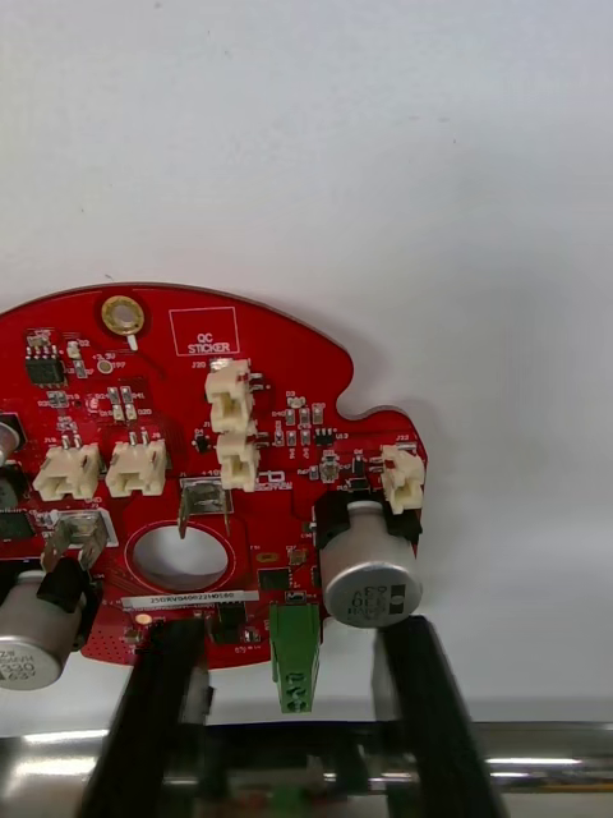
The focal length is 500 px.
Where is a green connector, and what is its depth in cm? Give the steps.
Location: (295, 660)
Edges: (295, 603), (295, 713)
Span in pixels = 713 - 603 = 110 px
Physical span ≈ 2.1 cm
Distance = focal length * physical span / span in pixels = 500 * 2.1 / 110 = 9.5 cm
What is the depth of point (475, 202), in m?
0.082
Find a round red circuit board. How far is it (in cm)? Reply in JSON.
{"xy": [192, 474], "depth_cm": 8.6}
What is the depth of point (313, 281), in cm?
8.6
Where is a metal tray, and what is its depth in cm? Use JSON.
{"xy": [537, 771], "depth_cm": 12.4}
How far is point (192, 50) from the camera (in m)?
0.073
